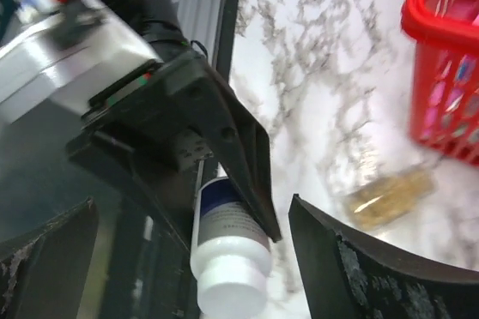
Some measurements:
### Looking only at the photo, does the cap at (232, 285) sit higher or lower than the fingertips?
Lower

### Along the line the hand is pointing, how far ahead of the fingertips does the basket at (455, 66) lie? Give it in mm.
147

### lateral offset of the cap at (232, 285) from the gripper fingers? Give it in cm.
1.9 right

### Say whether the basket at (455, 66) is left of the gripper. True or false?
False

